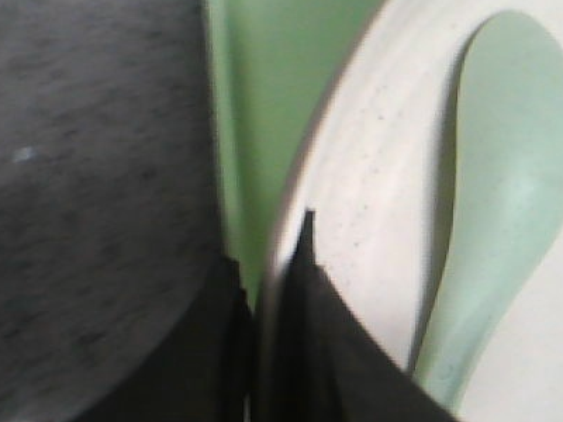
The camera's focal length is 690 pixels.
estimated depth of the surface at (317,35): 10.0 inches
which farther the surface at (422,24) or the surface at (97,135): The surface at (97,135)
lens-to-surface at (308,265) distance: 4.4 inches
deeper object, the surface at (469,6) vs the surface at (365,395): The surface at (469,6)
measured depth of the surface at (66,394): 7.7 inches
